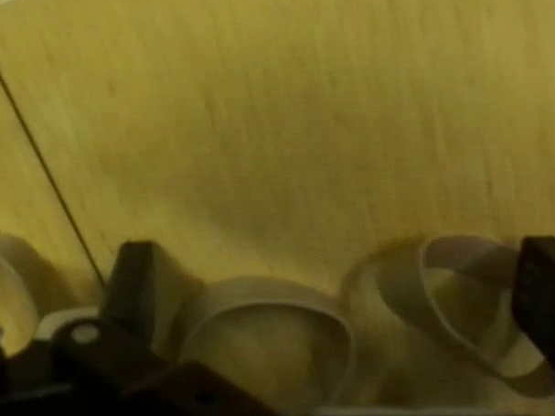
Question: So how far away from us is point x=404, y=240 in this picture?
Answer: About 16.4 cm from the camera.

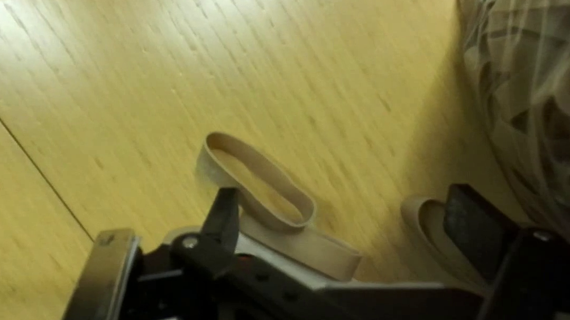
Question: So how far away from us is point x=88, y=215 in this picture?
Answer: About 16.1 cm from the camera.

